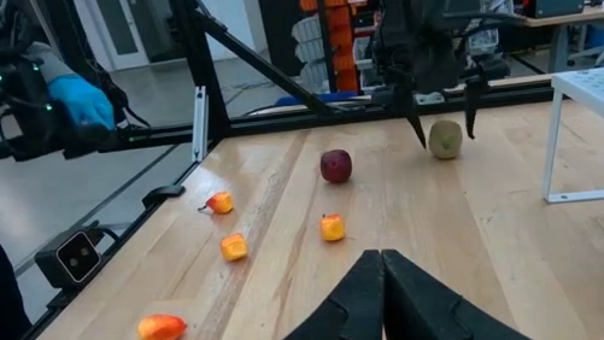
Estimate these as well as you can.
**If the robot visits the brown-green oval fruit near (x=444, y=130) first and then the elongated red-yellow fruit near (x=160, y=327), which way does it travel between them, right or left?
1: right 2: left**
2: left

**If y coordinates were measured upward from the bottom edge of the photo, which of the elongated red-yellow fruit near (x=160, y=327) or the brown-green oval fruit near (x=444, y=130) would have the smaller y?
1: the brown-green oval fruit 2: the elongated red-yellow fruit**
2: the elongated red-yellow fruit

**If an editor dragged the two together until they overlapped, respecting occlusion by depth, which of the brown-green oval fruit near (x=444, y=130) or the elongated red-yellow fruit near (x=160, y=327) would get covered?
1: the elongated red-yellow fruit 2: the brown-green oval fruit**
2: the brown-green oval fruit

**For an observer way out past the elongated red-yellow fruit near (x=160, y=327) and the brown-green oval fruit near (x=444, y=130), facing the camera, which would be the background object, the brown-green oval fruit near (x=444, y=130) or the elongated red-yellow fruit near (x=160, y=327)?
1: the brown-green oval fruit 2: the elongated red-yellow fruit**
2: the elongated red-yellow fruit

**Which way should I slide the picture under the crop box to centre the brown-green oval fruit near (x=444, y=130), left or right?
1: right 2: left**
2: left

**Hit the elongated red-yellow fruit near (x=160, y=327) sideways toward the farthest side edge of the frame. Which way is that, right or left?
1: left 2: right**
2: right

